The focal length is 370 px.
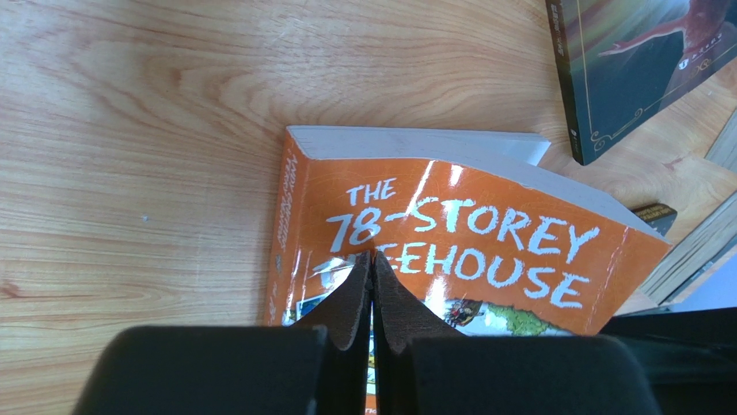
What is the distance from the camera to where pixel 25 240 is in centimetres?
11.1

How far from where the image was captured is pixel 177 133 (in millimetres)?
112

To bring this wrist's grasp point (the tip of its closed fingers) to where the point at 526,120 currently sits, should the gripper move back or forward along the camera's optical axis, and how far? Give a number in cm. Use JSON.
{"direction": "forward", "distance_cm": 3.1}

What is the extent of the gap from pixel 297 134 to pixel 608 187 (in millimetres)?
239

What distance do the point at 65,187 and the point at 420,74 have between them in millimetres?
119

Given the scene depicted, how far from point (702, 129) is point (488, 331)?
25.4 cm

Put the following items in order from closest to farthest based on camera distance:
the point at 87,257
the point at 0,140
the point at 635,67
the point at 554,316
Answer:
1. the point at 0,140
2. the point at 87,257
3. the point at 554,316
4. the point at 635,67

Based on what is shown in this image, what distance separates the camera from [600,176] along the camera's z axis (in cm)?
24.7

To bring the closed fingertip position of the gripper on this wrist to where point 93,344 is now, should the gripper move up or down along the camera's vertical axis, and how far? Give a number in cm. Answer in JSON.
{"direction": "down", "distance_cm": 3.4}

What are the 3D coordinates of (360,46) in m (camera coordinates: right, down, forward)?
(-0.004, -0.054, 0.121)

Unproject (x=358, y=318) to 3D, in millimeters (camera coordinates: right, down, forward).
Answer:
(-3, 23, 82)

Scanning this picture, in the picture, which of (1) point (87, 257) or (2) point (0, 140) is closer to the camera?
(2) point (0, 140)

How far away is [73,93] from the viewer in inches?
3.74

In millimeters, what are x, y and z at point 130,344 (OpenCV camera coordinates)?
(-22, 12, 33)

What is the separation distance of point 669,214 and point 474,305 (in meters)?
0.27

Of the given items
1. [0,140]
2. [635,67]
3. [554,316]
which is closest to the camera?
[0,140]

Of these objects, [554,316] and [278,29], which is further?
[554,316]

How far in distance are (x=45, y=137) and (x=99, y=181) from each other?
0.02 metres

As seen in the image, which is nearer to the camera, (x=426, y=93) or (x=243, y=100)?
(x=243, y=100)

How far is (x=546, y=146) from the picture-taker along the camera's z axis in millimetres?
191

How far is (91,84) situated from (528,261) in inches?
5.84

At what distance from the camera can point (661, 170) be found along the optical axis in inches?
11.27

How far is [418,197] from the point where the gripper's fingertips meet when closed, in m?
0.03

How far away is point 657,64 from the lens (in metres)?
0.18

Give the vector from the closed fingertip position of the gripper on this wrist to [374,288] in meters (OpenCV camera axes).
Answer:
(0.001, 0.003, -0.045)

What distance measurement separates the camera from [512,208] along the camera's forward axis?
136mm

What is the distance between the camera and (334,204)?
0.12 metres
